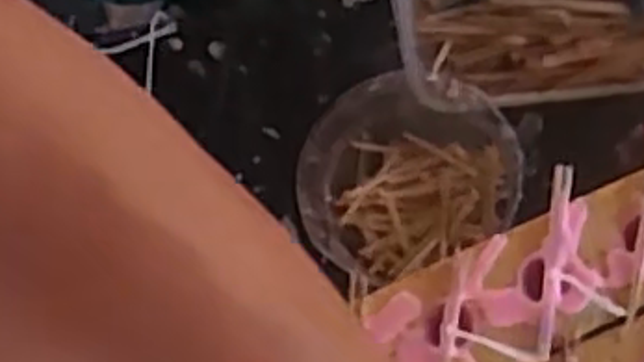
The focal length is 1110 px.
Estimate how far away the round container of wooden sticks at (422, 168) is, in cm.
54.8
